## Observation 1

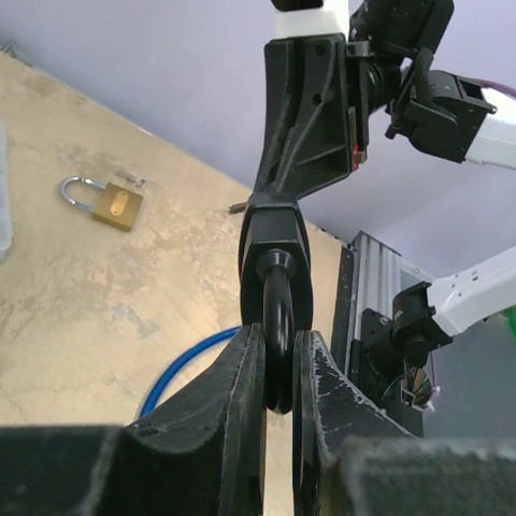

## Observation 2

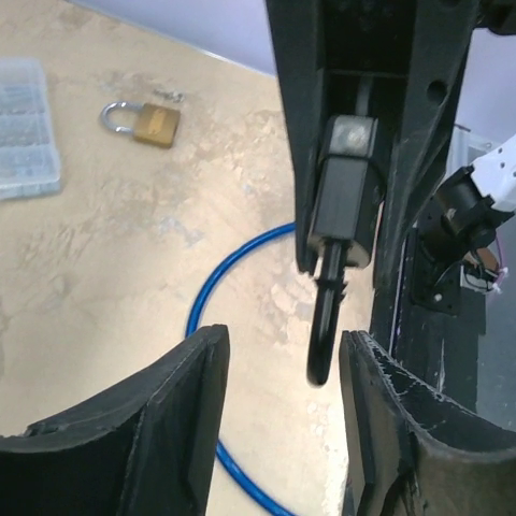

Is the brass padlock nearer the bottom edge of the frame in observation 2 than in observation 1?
no

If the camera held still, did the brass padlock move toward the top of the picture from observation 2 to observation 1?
no

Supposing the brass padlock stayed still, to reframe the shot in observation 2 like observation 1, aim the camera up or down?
up

